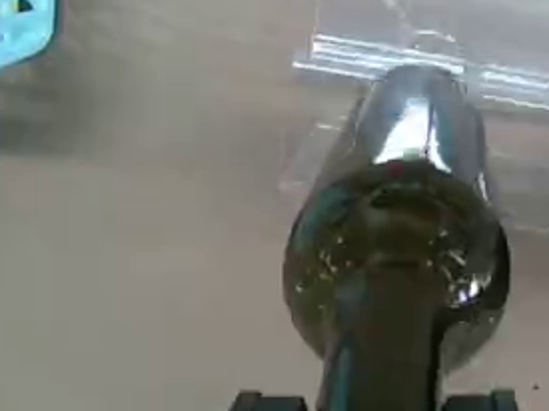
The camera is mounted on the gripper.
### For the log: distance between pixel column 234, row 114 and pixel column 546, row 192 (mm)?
245 mm

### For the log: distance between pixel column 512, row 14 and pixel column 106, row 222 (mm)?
356 mm

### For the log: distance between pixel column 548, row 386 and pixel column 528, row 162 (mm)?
194 mm

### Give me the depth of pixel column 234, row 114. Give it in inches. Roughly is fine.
24 in

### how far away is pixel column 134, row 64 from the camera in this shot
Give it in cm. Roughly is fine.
61 cm

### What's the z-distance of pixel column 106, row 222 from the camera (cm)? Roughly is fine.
65 cm

